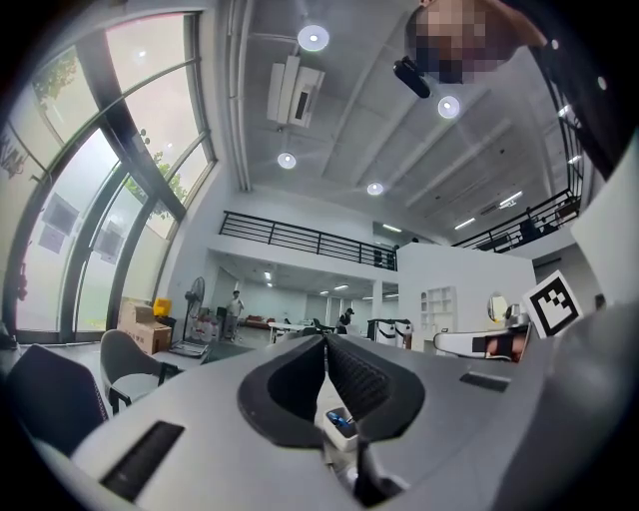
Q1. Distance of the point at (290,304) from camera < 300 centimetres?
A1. nope

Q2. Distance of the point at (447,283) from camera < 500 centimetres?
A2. yep

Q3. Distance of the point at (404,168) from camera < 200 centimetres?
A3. nope

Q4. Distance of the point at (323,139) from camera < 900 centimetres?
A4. yep

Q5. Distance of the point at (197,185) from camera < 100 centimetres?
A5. nope

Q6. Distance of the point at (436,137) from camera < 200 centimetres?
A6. nope

